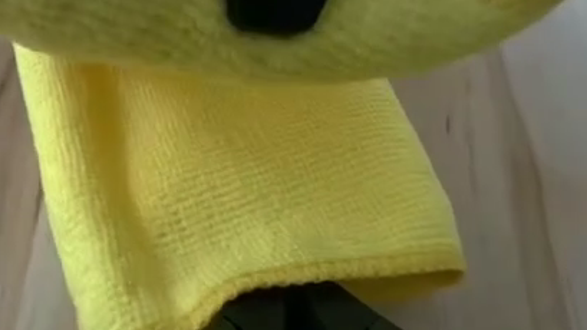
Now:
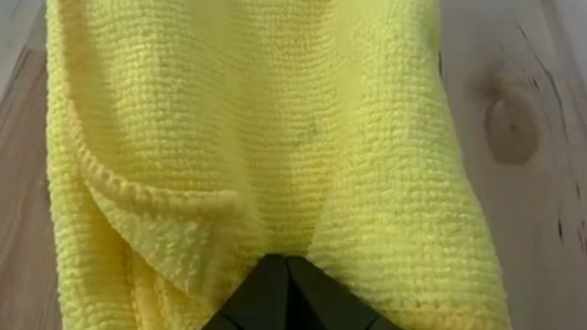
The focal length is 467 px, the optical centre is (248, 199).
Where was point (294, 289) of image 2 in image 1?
on the gripper
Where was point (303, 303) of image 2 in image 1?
on the gripper
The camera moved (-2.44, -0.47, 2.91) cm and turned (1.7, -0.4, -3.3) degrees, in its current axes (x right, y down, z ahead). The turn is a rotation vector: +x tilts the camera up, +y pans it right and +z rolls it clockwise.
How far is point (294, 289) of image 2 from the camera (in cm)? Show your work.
Match in image 1: it moves with the camera, so can't triangulate
Depth by eye ≈ 8.7 cm
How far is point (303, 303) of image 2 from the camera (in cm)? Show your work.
Match in image 1: it moves with the camera, so can't triangulate
Depth by eye ≈ 8.3 cm
